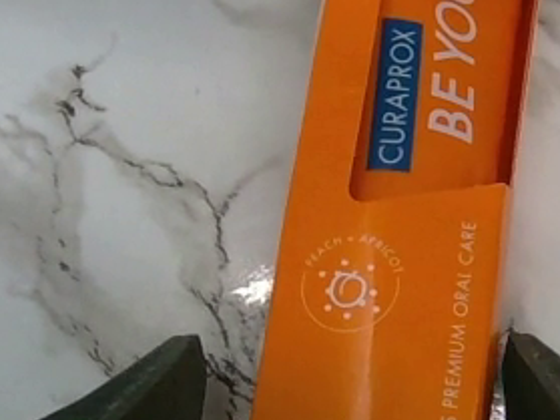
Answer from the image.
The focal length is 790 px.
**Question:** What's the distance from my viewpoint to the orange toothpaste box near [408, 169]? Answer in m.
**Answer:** 0.136 m

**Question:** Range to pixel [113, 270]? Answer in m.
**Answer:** 0.174 m

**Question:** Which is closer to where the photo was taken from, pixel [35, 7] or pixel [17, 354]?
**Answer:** pixel [17, 354]

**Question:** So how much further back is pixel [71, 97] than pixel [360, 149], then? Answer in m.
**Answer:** 0.056 m

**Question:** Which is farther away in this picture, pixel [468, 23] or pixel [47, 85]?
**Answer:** pixel [47, 85]

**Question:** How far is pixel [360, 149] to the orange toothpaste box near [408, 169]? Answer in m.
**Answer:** 0.009 m

